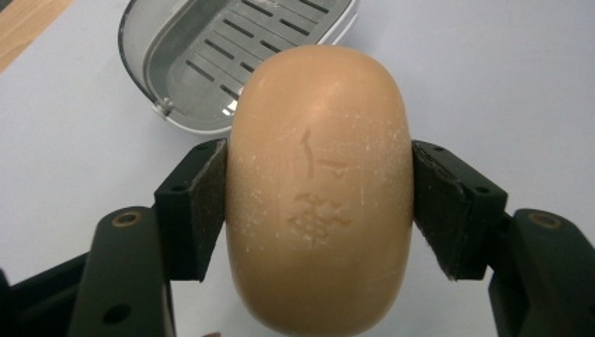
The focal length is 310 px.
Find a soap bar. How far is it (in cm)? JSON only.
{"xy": [319, 198], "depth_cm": 7.7}
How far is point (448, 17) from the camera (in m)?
0.204
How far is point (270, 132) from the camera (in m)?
0.081
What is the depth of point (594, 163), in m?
0.183
